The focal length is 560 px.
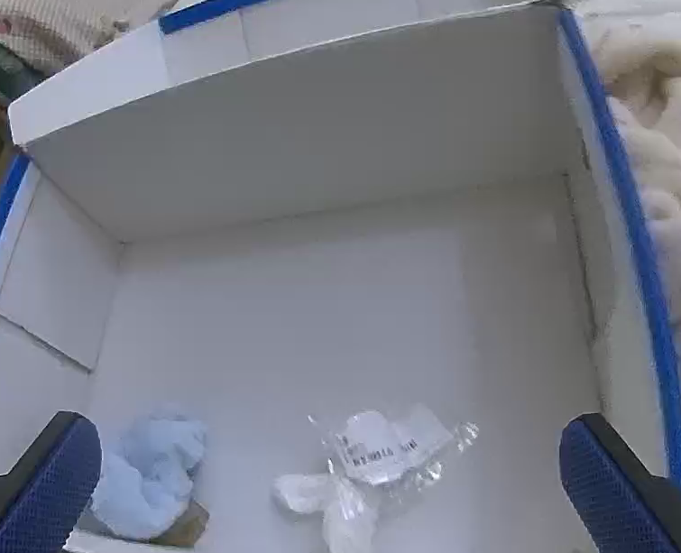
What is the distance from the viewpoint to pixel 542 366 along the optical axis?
0.869ft

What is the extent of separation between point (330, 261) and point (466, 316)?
9.3 centimetres

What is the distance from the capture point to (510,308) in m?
0.286

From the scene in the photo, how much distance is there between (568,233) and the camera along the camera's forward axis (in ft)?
0.961

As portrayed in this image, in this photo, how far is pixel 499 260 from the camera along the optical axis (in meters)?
0.301

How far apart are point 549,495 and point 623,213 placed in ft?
0.460

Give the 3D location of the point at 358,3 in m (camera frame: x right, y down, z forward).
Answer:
(0.016, -0.239, 0.445)

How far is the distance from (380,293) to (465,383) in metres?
0.075

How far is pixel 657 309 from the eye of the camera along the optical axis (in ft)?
0.476

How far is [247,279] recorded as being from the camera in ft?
1.170

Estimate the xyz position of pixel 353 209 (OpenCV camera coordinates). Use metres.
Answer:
(0.008, -0.043, 0.354)

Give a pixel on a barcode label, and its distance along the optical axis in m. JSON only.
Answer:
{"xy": [384, 452], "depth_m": 0.253}

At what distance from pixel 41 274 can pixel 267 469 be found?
19.4cm

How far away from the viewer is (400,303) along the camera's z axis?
310 mm

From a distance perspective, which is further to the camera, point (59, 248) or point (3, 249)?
point (59, 248)

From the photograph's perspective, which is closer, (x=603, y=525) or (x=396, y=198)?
(x=603, y=525)

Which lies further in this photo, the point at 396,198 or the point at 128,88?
the point at 128,88

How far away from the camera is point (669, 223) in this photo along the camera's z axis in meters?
0.244
